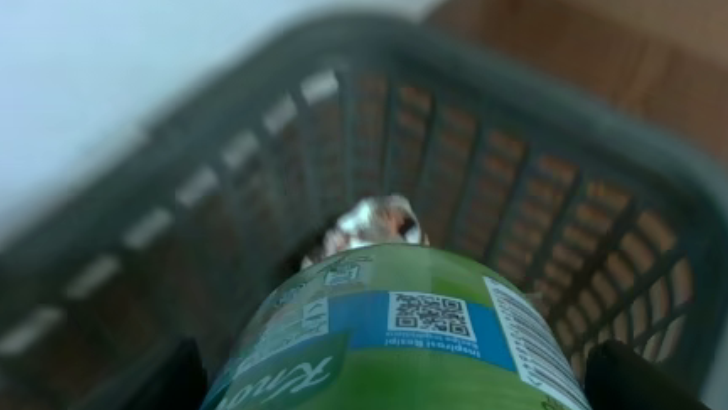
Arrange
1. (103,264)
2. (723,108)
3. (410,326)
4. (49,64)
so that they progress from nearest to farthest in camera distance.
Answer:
(410,326) → (103,264) → (49,64) → (723,108)

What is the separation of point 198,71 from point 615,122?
0.365m

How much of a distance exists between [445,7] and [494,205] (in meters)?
0.538

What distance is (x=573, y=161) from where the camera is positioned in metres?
0.321

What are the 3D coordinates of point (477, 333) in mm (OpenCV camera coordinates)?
(16, 18, 78)

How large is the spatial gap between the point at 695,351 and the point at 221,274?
0.934 ft

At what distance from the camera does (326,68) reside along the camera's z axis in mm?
359

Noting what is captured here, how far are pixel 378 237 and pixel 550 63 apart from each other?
467 millimetres

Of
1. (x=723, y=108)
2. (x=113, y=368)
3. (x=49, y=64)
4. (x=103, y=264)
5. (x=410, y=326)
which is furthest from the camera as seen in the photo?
(x=723, y=108)

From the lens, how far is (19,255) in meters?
0.259

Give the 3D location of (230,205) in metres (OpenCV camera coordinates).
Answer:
(-0.085, 0.000, 0.354)

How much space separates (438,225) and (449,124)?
3.83 inches

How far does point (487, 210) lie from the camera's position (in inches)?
15.28

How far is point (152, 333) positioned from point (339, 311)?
305mm

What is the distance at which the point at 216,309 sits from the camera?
39.6 cm

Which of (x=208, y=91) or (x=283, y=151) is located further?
(x=283, y=151)

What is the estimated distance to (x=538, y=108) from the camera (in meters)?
0.317

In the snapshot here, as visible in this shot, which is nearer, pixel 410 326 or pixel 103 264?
pixel 410 326

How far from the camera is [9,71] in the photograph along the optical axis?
1.197 feet

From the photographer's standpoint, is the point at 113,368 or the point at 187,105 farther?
the point at 113,368

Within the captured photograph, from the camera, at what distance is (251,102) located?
0.324 meters

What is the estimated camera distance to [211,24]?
48.7cm

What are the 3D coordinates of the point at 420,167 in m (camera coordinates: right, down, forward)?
(0.042, -0.028, 0.402)
